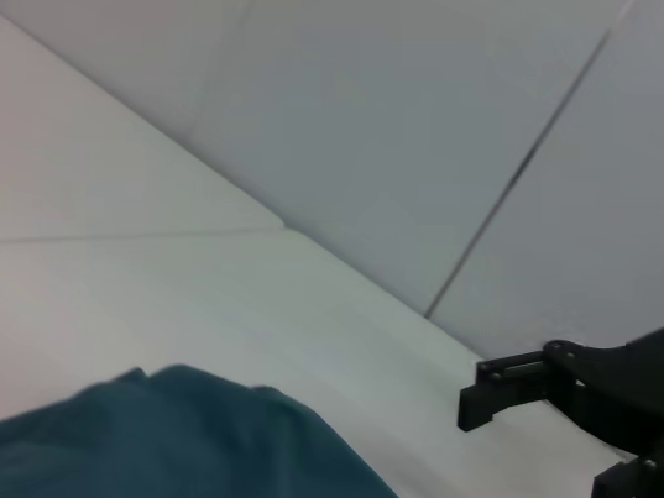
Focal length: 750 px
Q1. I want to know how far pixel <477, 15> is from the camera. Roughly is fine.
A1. 0.80 m

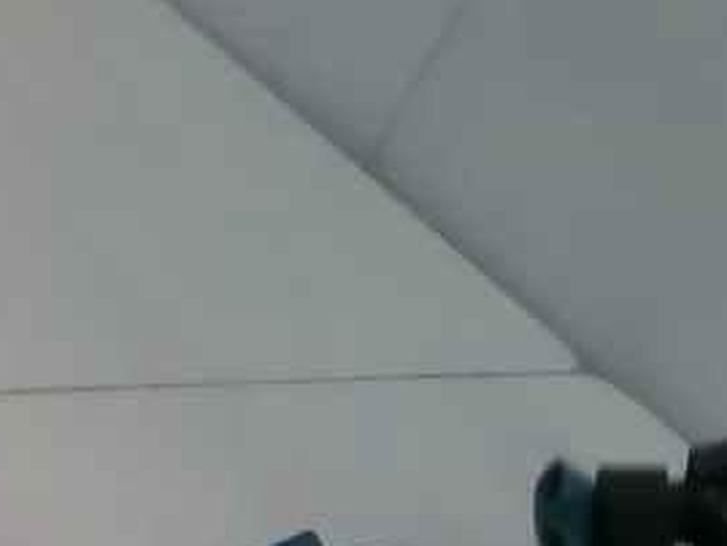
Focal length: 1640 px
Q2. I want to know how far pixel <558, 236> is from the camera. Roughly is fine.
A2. 0.91 m

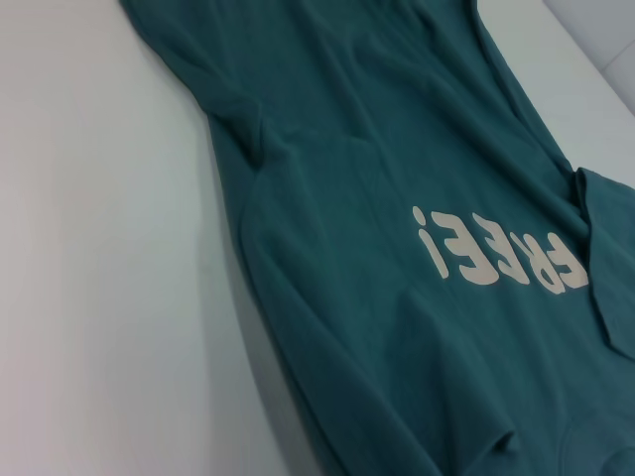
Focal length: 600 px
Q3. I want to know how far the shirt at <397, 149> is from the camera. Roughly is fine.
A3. 0.40 m

